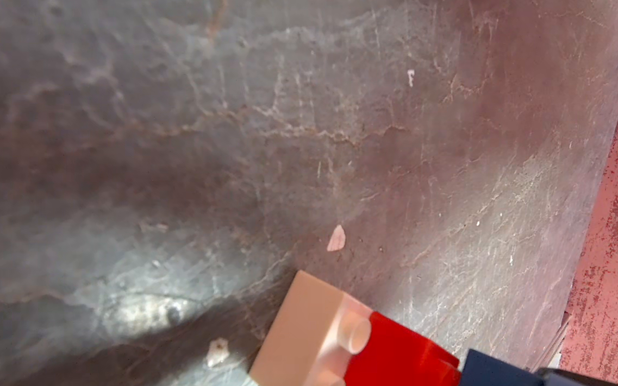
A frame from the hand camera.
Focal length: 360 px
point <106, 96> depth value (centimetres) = 7
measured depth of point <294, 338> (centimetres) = 10
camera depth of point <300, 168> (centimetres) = 10
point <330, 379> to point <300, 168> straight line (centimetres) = 5
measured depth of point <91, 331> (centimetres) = 7
